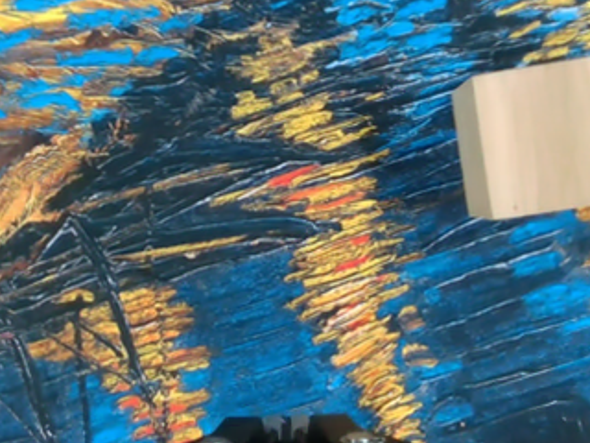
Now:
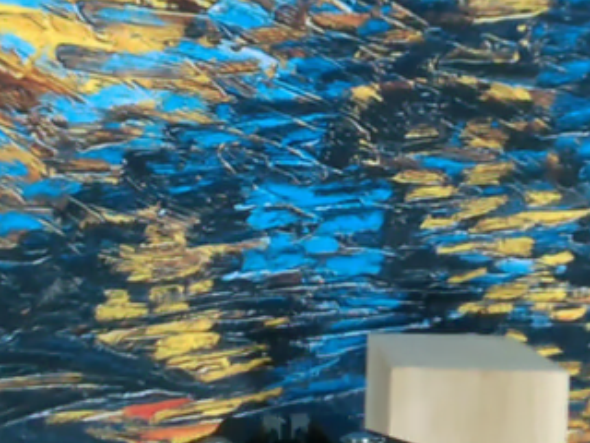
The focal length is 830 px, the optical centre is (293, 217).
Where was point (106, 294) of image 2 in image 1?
[236, 97]
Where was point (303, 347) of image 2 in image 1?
[400, 114]
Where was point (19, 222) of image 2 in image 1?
[160, 53]
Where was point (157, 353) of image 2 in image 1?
[285, 133]
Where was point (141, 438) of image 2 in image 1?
[284, 202]
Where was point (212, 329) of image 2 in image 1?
[325, 108]
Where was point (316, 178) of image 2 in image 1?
out of view
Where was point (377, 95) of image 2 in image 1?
out of view
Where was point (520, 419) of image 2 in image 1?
[582, 98]
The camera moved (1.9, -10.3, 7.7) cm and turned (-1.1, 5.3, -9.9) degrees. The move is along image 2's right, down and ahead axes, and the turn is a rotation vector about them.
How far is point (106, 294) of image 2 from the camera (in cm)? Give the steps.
Same point in image 1: (236, 97)
Lens distortion: small
Without the rotation = (236, 97) rotated by (1.1, -5.3, 9.9) degrees = (181, 65)
Disparity in y = 65 - 294 = -229 px
Pixels from centre = 65 - 217 = -152 px
Depth = (focal length × move down - pixels from centre × move ahead) / disparity = (830 × (-10.3) - (-152) × 7.7) / (-229) = (-8549 - (-1170.4)) / (-229) = -7378.6 / (-229) = 32.2 cm
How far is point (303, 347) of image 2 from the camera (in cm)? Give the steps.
Same point in image 1: (400, 114)
Lens distortion: small
Without the rotation = (400, 114) rotated by (1.1, -5.3, 9.9) degrees = (341, 112)
Disparity in y = 112 - 347 = -235 px
Pixels from centre = 112 - 217 = -105 px
Depth = (focal length × move down - pixels from centre × move ahead) / disparity = (830 × (-10.3) - (-105) × 7.7) / (-235) = (-8549 - (-808.5)) / (-235) = -7740.5 / (-235) = 32.9 cm
